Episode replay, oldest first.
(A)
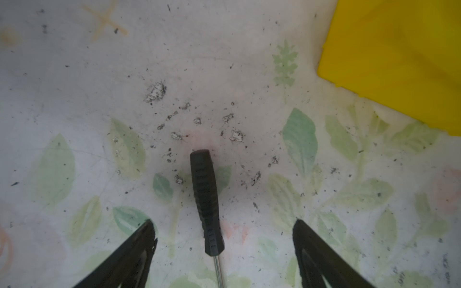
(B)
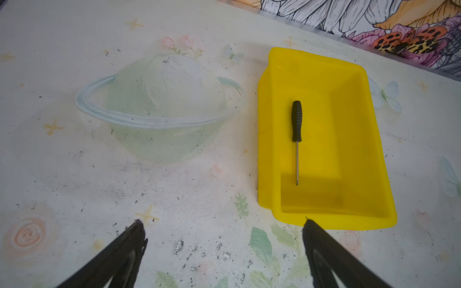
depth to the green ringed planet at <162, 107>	28.1cm
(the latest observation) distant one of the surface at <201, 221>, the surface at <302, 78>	the surface at <302, 78>
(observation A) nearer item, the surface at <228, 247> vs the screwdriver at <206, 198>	the screwdriver at <206, 198>
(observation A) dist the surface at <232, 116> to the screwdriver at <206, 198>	6.1cm
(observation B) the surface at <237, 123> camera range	29.8cm
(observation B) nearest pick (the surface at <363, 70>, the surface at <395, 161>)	the surface at <363, 70>
